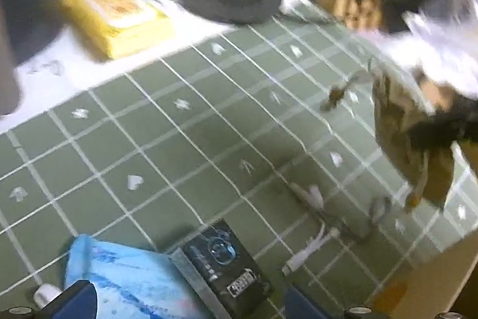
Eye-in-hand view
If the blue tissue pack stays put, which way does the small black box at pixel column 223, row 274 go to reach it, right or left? left
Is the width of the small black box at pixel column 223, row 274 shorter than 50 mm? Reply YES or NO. NO
